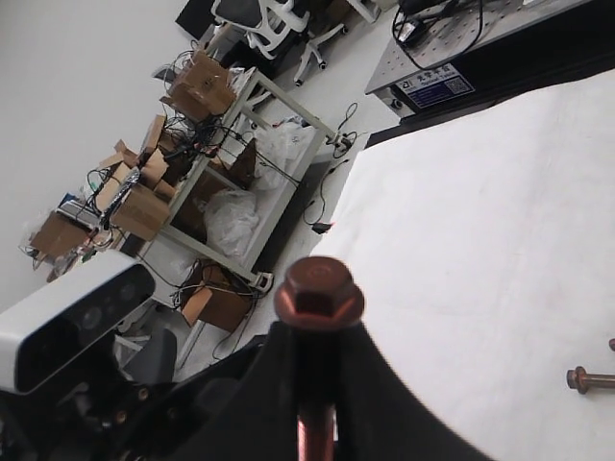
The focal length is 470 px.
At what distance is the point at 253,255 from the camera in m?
2.646

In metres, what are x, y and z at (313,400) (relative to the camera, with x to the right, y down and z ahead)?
(0.000, 0.044, 0.111)

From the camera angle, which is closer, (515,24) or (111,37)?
(515,24)

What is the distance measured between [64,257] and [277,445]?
345.3 centimetres

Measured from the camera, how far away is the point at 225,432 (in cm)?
7.3

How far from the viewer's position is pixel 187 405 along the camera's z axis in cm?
16.5

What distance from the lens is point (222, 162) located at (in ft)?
10.492

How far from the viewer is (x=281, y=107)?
3.595m

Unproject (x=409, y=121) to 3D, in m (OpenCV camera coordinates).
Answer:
(0.173, -0.158, 0.840)

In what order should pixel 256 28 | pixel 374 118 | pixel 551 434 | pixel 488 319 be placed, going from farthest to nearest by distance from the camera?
pixel 256 28
pixel 374 118
pixel 488 319
pixel 551 434

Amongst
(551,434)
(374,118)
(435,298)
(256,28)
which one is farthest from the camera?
(256,28)

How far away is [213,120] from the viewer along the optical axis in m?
2.576

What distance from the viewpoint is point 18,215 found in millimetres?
3391

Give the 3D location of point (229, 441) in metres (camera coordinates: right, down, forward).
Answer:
(-0.012, 0.034, 0.070)

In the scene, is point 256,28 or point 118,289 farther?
point 256,28

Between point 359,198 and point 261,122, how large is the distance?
2.704m

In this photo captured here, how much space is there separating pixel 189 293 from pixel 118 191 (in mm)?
726

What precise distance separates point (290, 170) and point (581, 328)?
94.42 inches

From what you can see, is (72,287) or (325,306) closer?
(325,306)

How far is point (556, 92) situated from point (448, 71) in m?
0.196

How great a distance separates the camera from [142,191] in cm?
227.5

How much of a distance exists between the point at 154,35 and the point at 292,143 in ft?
6.195

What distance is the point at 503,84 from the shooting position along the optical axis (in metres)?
0.670
